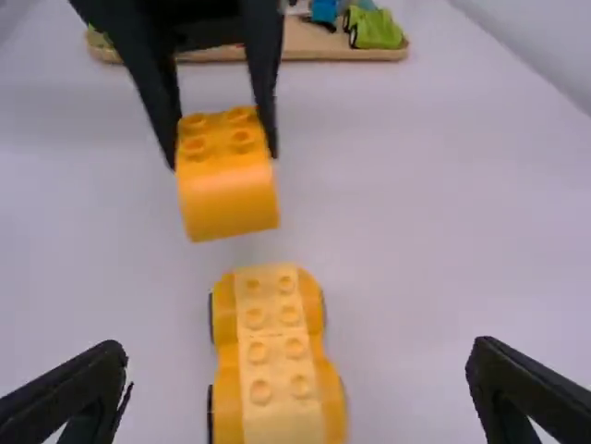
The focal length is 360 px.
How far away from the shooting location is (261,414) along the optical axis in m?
0.14

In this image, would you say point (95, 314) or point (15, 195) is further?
point (15, 195)

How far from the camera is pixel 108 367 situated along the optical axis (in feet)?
0.28

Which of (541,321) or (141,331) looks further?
(541,321)

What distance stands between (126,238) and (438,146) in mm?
272

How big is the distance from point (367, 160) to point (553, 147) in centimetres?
19.6

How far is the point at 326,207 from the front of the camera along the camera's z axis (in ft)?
0.88

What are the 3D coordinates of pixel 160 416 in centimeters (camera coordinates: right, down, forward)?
(-6.4, 9.0, 16.9)

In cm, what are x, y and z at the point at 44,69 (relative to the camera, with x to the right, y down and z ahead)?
(-25.4, -15.7, 36.1)

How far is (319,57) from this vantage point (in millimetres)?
420

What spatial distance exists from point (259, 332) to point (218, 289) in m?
0.03

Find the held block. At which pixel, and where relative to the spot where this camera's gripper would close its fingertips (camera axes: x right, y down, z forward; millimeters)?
(225, 176), offset (-24, -51, 24)

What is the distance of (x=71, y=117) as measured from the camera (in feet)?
1.03

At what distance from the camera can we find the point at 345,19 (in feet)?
1.55

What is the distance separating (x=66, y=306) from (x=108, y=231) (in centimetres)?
5.5

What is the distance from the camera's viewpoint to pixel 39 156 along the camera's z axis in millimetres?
278

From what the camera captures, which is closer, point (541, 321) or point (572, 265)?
point (541, 321)

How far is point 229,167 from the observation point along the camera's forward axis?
12.0 cm
